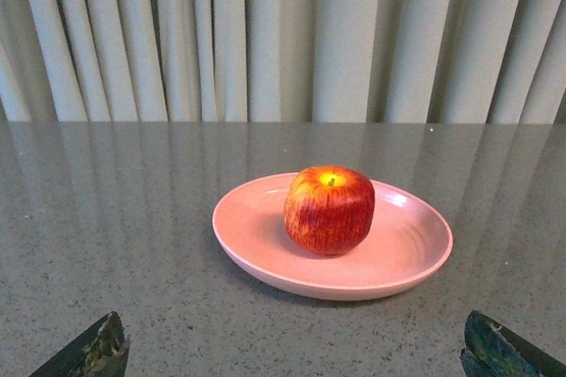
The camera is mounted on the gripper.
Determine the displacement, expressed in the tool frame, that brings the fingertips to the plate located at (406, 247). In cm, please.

12.2 to the right, 11.2 down, 21.2 forward

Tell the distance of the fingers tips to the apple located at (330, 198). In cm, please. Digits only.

20.3

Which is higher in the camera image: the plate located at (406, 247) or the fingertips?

the plate located at (406, 247)

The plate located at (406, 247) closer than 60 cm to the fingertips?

yes

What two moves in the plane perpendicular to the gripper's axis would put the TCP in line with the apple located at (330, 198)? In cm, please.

4.9 to the right, 5.6 down

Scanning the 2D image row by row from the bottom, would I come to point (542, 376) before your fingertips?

yes

